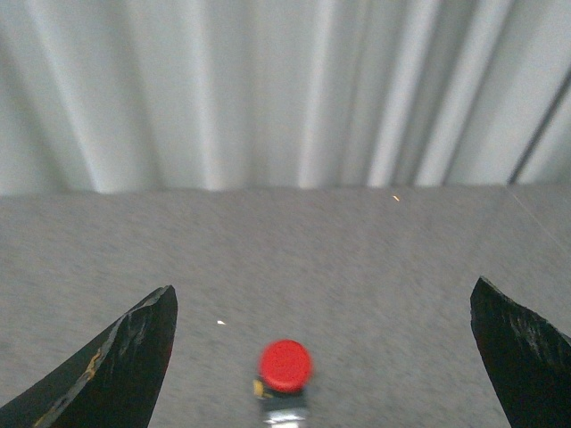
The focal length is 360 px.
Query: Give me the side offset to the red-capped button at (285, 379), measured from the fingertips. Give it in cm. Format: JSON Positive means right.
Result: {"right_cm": -1.0}
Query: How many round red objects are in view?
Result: There is one round red object.
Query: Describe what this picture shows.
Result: Two dark gripper fingers reach in over a grey surface towards a small object with a round red top, with a pale, folded curtain-like backdrop behind.
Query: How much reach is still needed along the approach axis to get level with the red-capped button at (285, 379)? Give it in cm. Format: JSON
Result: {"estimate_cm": 7.9}
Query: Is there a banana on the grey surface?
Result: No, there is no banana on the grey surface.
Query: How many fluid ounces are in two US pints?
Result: Two US pints are 32 US fluid ounces.
